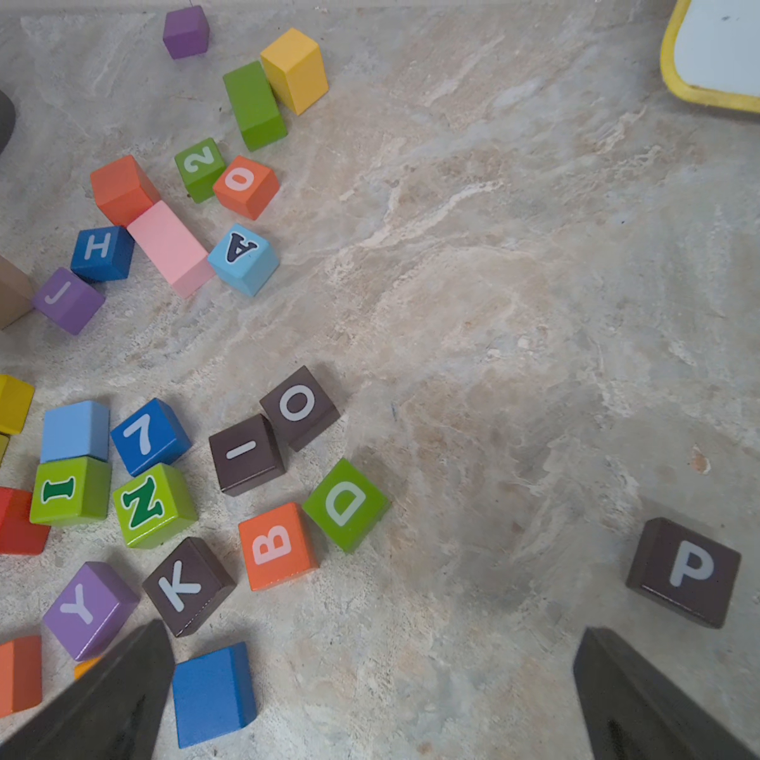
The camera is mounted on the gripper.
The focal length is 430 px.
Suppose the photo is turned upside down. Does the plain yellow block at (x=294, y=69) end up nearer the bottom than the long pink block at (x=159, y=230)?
yes
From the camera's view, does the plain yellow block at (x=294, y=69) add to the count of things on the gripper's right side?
no
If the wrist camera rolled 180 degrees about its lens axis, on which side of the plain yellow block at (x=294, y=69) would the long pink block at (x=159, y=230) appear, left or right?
right
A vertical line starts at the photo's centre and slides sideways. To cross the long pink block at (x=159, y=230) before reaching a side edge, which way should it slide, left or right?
left
